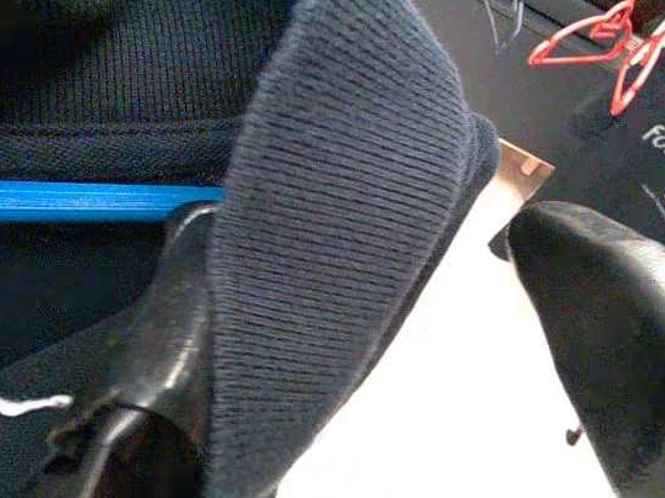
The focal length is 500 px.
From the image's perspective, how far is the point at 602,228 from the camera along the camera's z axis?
0.260 feet

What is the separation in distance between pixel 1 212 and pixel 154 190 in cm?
2.8

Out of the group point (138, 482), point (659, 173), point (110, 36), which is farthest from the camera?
point (659, 173)

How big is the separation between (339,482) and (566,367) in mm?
842

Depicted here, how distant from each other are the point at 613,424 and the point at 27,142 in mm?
105

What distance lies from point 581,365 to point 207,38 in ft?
0.275

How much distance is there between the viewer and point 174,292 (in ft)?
0.195

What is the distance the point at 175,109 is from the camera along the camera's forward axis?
0.297 ft

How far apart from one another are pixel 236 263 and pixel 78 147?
0.161ft

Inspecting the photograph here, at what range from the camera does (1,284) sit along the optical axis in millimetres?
94

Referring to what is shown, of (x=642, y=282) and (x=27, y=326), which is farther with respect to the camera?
(x=27, y=326)

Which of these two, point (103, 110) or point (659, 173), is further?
point (659, 173)

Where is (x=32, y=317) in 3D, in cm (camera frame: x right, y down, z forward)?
(-6.0, 1.4, 9.7)

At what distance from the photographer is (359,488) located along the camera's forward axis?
2.776ft

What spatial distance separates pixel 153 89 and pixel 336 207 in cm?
4.8

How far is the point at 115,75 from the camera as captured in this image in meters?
0.086

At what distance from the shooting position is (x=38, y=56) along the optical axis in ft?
0.265

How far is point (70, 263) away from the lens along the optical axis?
9.6 centimetres

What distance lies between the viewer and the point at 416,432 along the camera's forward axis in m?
0.920

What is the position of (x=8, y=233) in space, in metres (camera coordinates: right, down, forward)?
(-0.063, -0.003, 0.094)

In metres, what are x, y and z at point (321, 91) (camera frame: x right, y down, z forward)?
(-0.001, -0.019, 0.061)

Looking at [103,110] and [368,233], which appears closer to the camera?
[368,233]

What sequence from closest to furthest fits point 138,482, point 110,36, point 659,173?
point 138,482 → point 110,36 → point 659,173
